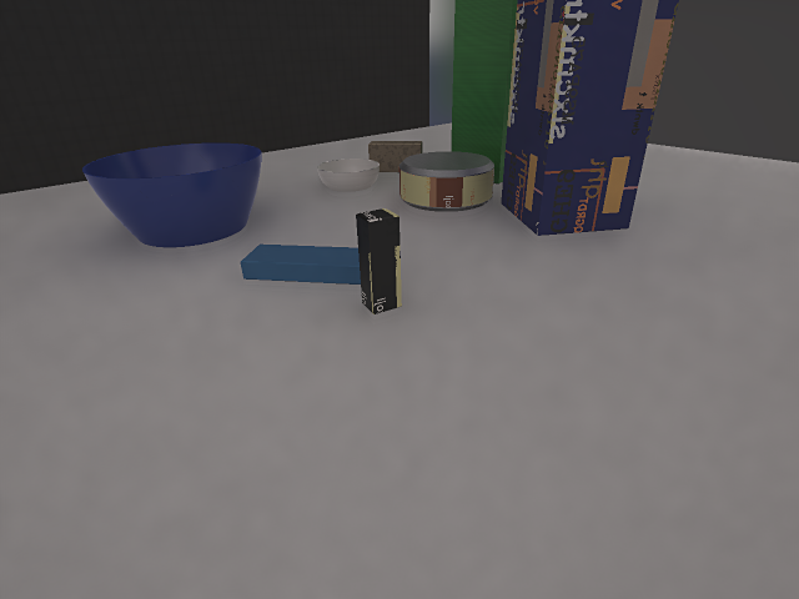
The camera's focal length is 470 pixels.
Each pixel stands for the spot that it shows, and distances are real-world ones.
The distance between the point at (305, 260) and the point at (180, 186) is 10.2cm.
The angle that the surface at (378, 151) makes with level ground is 90°.
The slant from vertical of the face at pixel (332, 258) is 89°.
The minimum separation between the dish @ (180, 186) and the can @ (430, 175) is 11.7cm.
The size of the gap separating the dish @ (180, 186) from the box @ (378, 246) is 13.6cm.
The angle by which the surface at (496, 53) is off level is 90°.
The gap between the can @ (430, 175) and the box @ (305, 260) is 11.6cm.
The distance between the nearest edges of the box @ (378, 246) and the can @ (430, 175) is 15.3cm.
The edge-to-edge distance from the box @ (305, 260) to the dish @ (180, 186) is 5.0cm.
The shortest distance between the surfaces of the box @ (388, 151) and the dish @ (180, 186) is 15.9cm.
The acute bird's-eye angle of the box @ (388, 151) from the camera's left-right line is 8°.
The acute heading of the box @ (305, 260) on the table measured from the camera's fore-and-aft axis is 80°.
